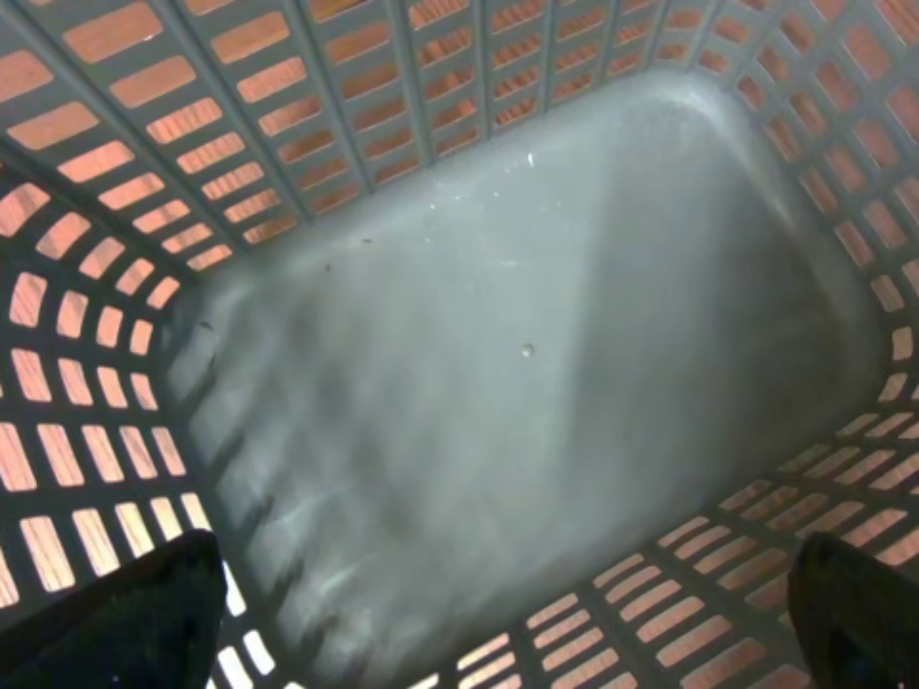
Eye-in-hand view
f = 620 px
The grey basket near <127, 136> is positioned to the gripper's left.
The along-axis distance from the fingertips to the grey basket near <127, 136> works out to 16 cm.
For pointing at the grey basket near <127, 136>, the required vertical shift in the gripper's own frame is up.
